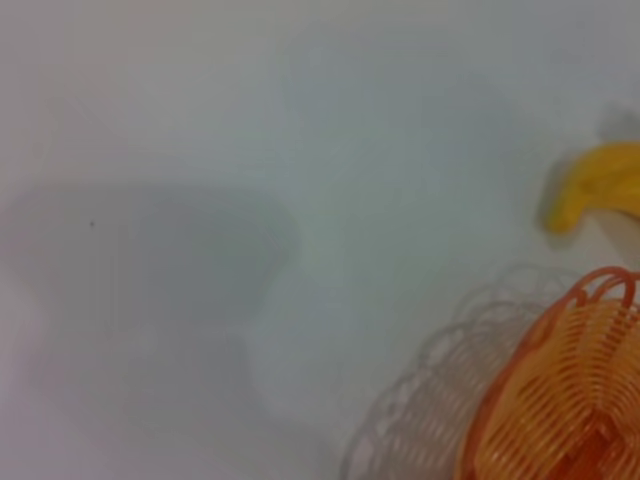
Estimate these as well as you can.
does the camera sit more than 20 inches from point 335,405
No

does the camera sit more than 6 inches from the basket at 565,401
Yes

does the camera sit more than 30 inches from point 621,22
No

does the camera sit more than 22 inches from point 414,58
No

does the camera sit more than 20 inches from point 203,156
No

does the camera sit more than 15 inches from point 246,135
No

